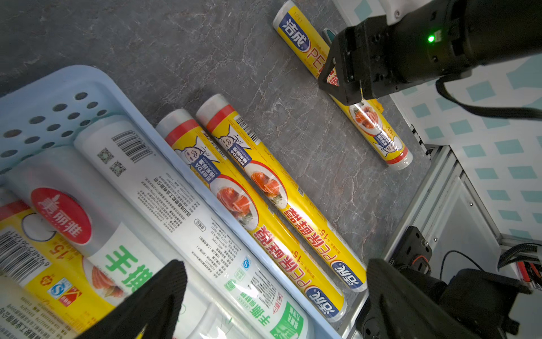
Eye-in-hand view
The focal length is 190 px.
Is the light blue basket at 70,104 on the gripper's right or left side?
Left.
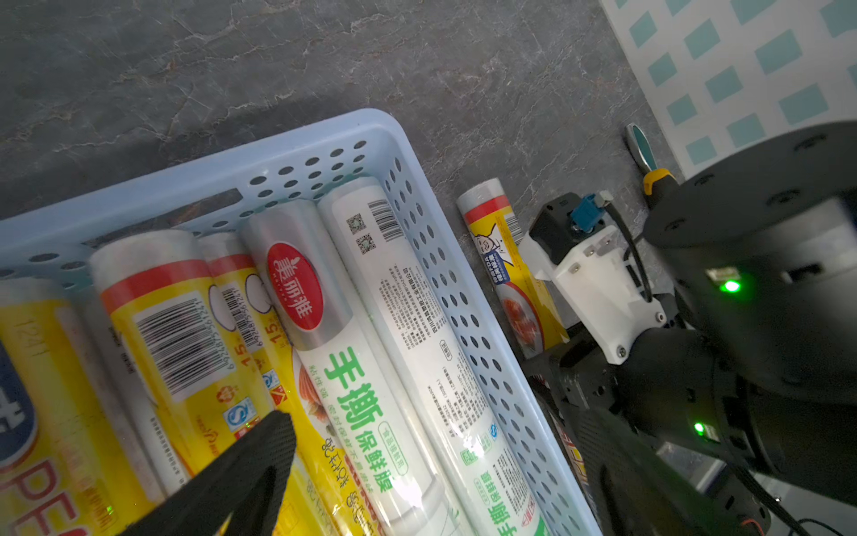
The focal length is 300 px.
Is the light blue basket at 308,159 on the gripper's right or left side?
Left.
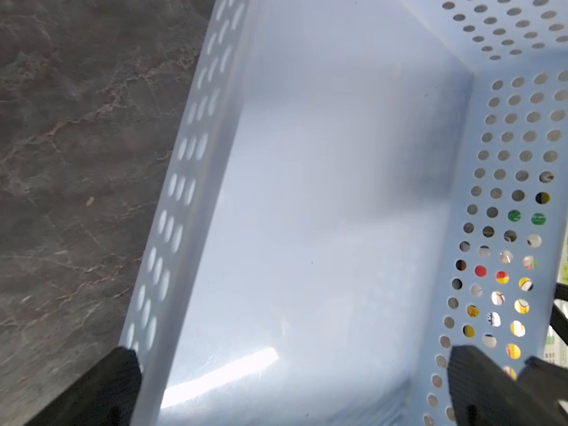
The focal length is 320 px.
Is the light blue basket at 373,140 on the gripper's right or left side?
Right.
